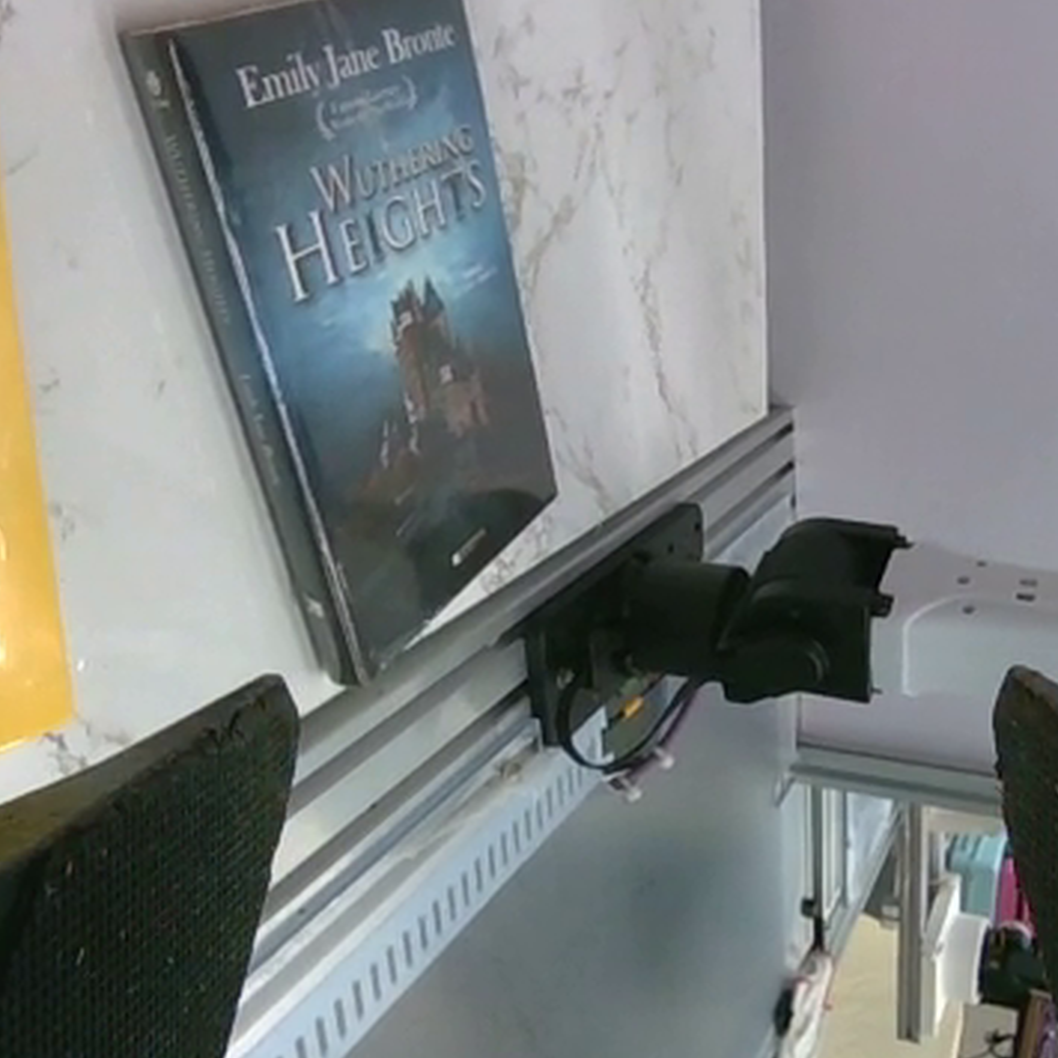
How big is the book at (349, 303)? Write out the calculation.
Physical size ≈ 21.5 cm
Endpoints: (290, 5), (416, 636)
Apparent size = √((416 − 290)² + (636 − 5)²) = 643 px
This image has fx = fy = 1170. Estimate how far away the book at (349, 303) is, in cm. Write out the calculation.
Distance = focal length × physical size ÷ apparent size = 1170 × 21.5 ÷ 643 = 39.1 cm
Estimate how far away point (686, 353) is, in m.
0.697
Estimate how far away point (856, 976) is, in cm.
159.1
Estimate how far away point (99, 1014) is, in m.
0.094
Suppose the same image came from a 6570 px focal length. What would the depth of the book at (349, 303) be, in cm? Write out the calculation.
Distance = focal length × physical size ÷ apparent size = 6570 × 21.5 ÷ 643 = 219.7 cm
